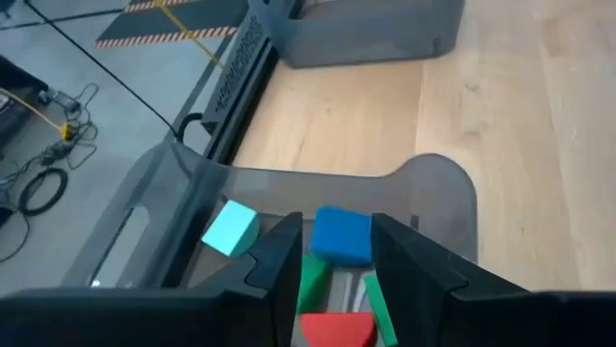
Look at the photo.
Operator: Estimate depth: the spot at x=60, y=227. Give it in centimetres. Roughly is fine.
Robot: 151
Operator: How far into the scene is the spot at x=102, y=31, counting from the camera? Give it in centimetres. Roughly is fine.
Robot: 272
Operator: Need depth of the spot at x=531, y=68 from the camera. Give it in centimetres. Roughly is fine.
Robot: 26
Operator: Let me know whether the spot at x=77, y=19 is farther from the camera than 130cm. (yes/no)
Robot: yes
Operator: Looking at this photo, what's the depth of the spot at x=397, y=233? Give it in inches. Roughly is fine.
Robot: 3
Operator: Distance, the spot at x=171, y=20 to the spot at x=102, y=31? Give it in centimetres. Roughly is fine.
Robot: 79
